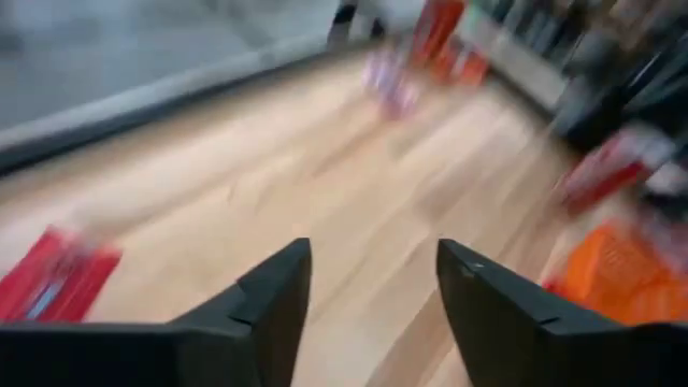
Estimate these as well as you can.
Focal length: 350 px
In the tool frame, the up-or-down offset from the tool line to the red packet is 8.5 cm down.
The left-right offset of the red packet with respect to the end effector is 22.3 cm to the left.
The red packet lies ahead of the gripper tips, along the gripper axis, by 12.3 cm.
